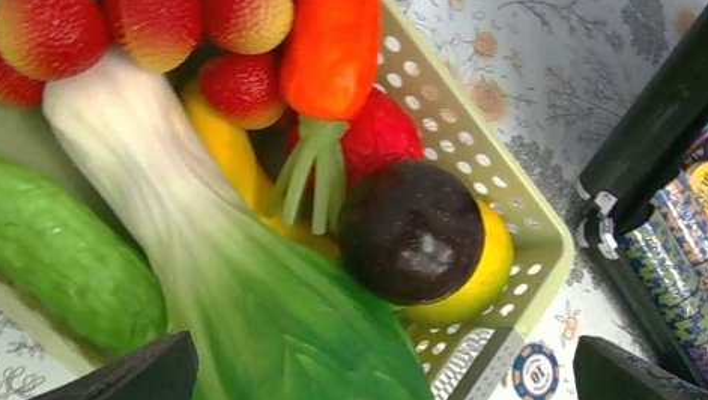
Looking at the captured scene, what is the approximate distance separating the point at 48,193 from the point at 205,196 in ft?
0.202

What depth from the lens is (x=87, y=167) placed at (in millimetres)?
275

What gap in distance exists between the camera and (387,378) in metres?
0.246

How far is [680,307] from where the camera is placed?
43.8cm

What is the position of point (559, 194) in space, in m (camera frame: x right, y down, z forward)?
(0.147, -0.004, 0.457)

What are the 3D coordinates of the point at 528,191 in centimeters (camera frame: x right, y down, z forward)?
(9.0, -0.4, 33.0)

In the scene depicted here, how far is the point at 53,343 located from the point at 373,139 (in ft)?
0.529

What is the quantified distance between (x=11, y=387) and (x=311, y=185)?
0.521 feet

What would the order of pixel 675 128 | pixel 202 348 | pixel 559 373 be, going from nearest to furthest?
pixel 202 348 → pixel 675 128 → pixel 559 373

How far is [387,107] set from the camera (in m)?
0.318

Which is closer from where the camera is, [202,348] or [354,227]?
[202,348]

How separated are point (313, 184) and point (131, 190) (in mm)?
78

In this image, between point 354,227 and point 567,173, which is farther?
point 567,173

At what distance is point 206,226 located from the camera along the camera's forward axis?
0.848ft

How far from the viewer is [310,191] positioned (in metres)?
0.301

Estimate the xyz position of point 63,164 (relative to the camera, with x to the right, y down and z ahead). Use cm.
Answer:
(-13.3, -1.5, 30.6)

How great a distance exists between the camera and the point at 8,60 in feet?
0.802

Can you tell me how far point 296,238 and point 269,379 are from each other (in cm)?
8.6

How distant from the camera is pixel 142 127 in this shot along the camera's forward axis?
268 mm

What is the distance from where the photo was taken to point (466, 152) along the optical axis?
33.8 cm

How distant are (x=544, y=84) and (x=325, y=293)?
0.282m

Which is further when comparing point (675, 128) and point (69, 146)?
point (675, 128)

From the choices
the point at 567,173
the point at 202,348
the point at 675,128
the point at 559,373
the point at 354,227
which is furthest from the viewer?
the point at 567,173
